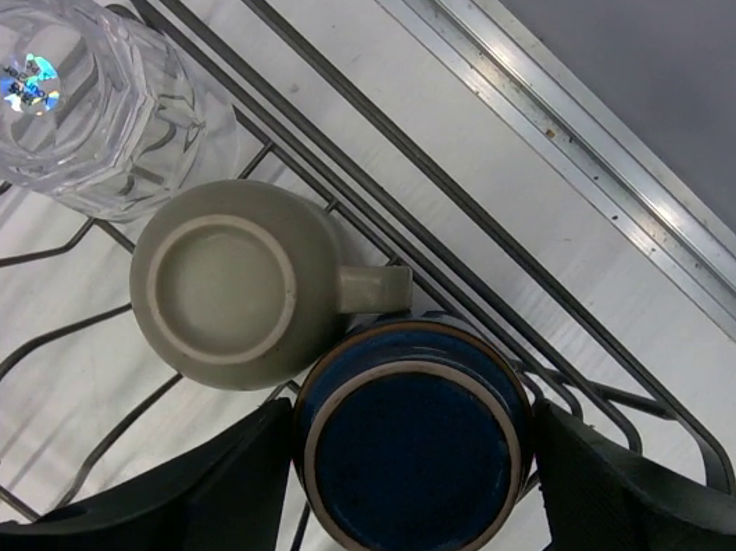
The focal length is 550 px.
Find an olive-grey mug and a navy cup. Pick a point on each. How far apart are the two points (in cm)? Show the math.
Olive-grey mug: at (231, 290), depth ≈ 14.1 cm
Navy cup: at (411, 471), depth ≈ 12.5 cm
Difference in the image plane ≈ 6.3 cm
Depth difference = 14.1 - 12.5 = 1.6 cm
Total distance = sqrt(difference in the image plane^2 + depth difference^2) = sqrt(6.3^2 + 1.6^2) = 6.5 cm
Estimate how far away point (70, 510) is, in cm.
7.9
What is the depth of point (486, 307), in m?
0.224
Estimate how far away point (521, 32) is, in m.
0.220
